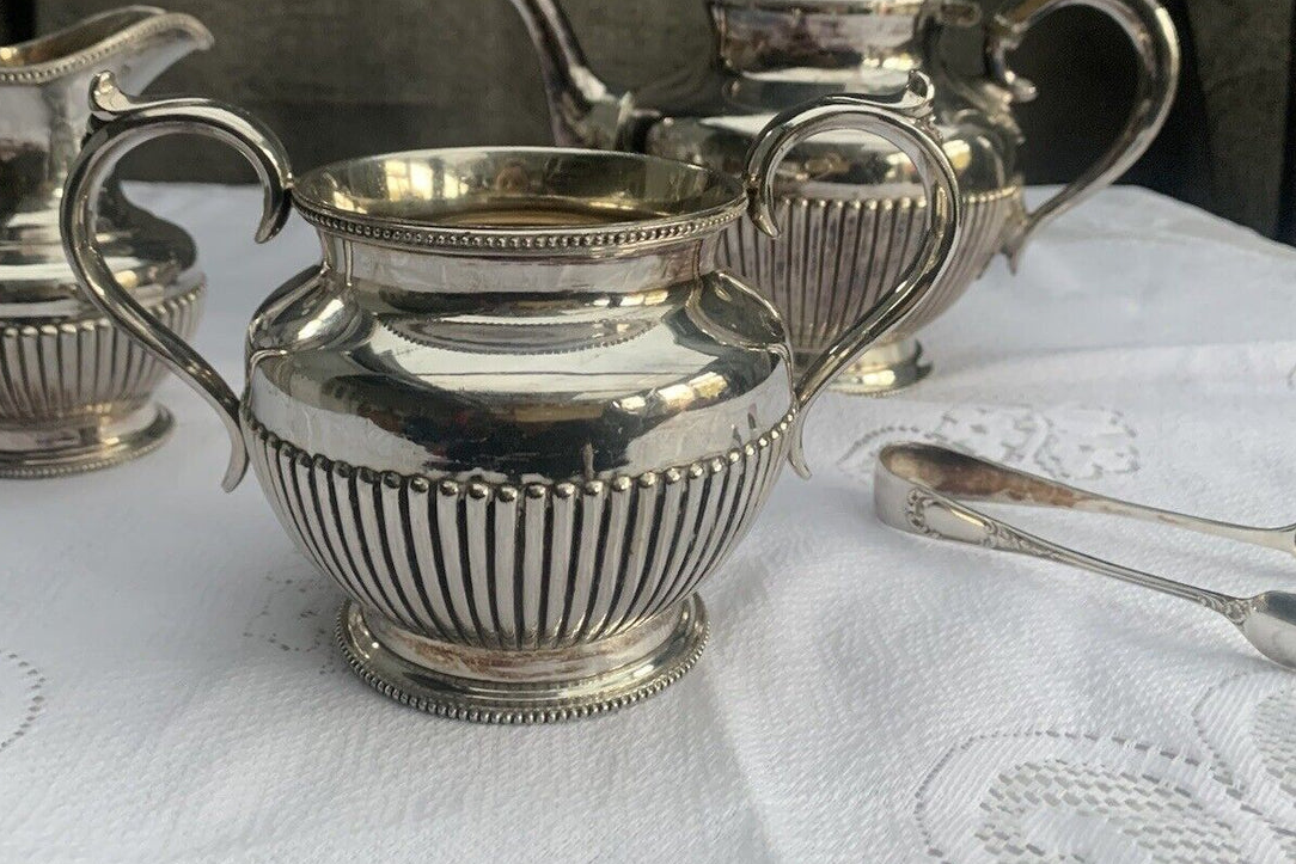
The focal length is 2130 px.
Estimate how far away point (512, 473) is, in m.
0.400
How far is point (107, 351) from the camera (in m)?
0.533
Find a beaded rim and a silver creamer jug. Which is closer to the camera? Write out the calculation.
Beaded rim: pixel (524, 234), depth ≈ 40.0 cm
Silver creamer jug: pixel (5, 234), depth ≈ 52.9 cm
Depths: 40.0 < 52.9
Closer: beaded rim
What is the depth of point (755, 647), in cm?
45.4
